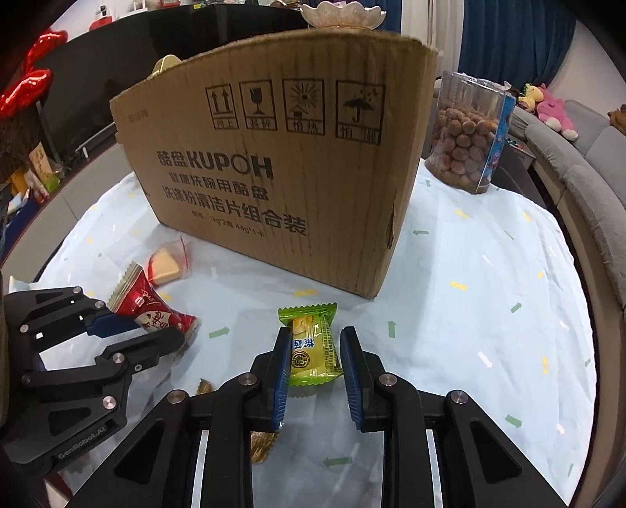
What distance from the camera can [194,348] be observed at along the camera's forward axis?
14.3 cm

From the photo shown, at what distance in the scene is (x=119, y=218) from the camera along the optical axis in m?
0.244

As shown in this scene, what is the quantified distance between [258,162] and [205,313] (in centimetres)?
11.1

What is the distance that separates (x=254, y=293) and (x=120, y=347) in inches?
3.95

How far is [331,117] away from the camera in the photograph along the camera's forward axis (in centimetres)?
7.6

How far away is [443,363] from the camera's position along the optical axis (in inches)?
5.12

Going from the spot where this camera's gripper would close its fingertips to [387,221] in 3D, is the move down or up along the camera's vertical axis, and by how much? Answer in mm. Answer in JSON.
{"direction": "up", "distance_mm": 58}

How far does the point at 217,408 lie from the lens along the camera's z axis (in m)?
0.062

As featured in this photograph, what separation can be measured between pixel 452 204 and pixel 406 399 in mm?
230

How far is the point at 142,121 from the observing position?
0.110 meters

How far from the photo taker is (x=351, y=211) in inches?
4.26

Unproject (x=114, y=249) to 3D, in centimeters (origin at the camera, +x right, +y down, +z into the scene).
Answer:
(-23.6, -2.2, 20.7)

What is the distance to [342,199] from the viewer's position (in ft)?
0.344

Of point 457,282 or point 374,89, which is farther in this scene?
point 457,282

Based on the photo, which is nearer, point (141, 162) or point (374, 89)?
point (374, 89)

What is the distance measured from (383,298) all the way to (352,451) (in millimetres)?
103

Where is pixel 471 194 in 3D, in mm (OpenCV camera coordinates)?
(190, -91, 242)

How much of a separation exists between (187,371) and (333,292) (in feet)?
0.375

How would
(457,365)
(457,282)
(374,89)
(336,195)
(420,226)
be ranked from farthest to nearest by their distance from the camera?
1. (420,226)
2. (457,282)
3. (457,365)
4. (336,195)
5. (374,89)

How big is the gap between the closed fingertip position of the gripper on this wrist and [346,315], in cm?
3.2

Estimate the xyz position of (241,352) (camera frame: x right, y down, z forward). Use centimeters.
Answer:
(-4.7, 5.3, 14.2)

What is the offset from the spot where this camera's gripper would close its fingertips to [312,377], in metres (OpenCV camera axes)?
(-0.003, 0.015, -0.023)

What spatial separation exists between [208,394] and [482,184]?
0.332 meters

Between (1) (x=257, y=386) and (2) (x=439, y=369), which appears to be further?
(2) (x=439, y=369)

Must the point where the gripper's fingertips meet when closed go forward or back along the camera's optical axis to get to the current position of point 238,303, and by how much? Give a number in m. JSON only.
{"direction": "forward", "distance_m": 0.034}

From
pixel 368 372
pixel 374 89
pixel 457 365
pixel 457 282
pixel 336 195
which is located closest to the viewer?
pixel 374 89

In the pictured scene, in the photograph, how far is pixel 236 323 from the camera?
0.154 meters
